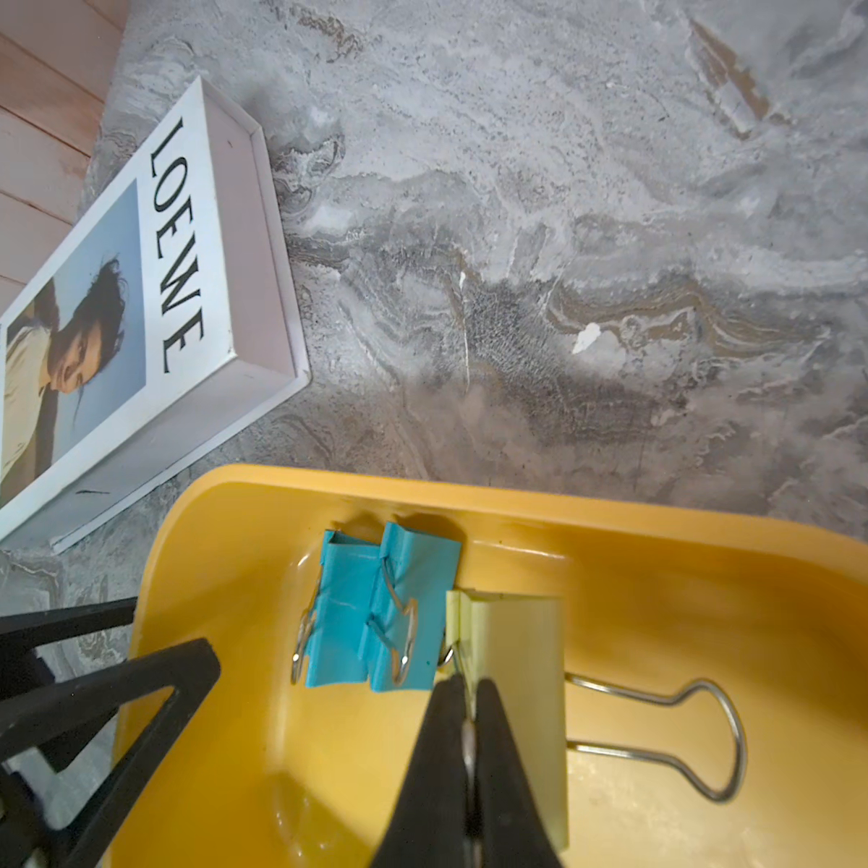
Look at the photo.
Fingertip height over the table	0.079 m
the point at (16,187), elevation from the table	0.018 m
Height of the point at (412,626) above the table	0.020 m
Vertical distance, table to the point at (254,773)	0.016 m
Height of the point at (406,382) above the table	0.000 m
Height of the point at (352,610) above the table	0.024 m
